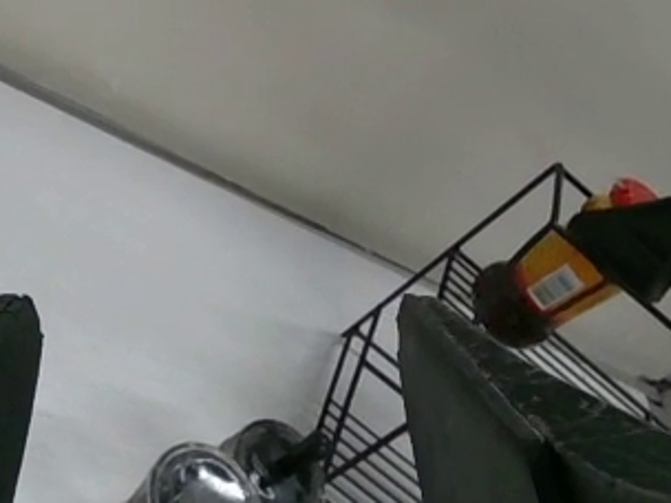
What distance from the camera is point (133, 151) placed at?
0.714 meters

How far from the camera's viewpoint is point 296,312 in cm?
73.3

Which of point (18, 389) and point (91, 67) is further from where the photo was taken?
point (91, 67)

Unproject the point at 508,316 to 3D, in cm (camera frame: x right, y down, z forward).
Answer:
(11.7, 4.4, 60.9)

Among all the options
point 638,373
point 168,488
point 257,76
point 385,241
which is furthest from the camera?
point 638,373

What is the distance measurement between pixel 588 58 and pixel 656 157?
144 millimetres

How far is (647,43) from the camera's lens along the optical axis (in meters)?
0.719

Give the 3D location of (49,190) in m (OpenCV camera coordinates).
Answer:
(-0.214, -0.045, 0.628)

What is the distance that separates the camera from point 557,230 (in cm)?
56.5

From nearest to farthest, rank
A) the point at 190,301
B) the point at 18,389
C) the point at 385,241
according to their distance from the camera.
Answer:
1. the point at 18,389
2. the point at 190,301
3. the point at 385,241

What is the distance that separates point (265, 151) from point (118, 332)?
9.56 inches

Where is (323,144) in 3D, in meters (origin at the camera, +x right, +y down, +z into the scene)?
(-0.012, -0.095, 0.769)

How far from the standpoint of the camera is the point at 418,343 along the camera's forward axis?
13.1 centimetres

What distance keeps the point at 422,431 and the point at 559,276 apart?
0.467 meters

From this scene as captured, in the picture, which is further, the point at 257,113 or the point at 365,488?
the point at 257,113

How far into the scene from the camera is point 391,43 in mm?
697

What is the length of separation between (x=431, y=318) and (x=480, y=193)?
71.5cm

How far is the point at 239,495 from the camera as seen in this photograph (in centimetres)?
42.3

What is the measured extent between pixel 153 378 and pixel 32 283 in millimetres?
106

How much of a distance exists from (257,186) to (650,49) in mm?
353

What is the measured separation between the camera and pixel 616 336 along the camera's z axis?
3.361ft

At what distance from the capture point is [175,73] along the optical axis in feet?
2.293

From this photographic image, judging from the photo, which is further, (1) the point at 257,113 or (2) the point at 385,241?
(2) the point at 385,241
